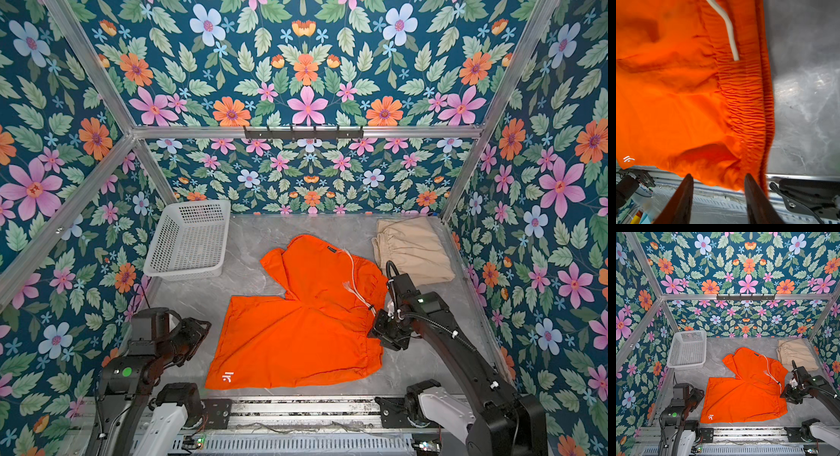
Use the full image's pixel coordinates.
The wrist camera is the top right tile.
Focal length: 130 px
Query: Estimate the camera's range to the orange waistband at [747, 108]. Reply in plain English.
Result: From the look of it, the orange waistband at [747, 108] is 14 cm from the camera.
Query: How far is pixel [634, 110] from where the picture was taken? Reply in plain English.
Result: Pixel [634, 110] sits 23 cm from the camera.
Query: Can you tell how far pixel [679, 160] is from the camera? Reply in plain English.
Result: The z-distance from the camera to pixel [679, 160] is 25 cm.
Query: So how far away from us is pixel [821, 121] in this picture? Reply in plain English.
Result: The distance from the camera to pixel [821, 121] comes out to 15 cm.
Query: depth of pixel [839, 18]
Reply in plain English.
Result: Pixel [839, 18] sits 11 cm from the camera.
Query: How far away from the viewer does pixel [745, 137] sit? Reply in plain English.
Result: Pixel [745, 137] is at a depth of 16 cm.
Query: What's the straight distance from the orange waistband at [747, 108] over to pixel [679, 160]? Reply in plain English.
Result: Measured point to point, the orange waistband at [747, 108] and pixel [679, 160] are 19 cm apart.
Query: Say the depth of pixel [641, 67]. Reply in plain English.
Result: Pixel [641, 67] is at a depth of 16 cm.
